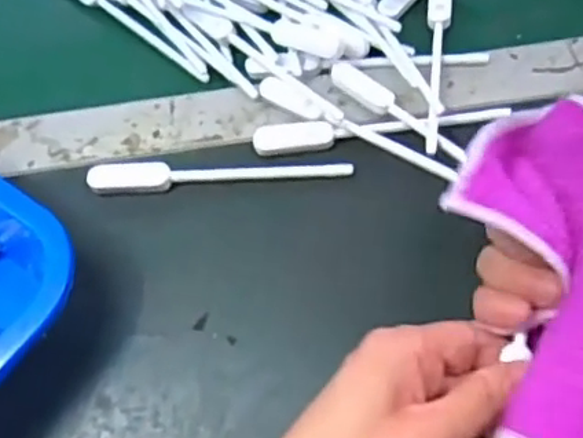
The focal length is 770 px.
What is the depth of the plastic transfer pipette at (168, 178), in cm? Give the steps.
Endpoints: (85, 180), (353, 166)
Actual span ≈ 14.9 cm
Apparent span = √((353 − 85)² + (180 − 166)²) = 268 px
Depth = focal length × actual span ÷ apparent span = 770 × 14.9 ÷ 268 = 42.8 cm
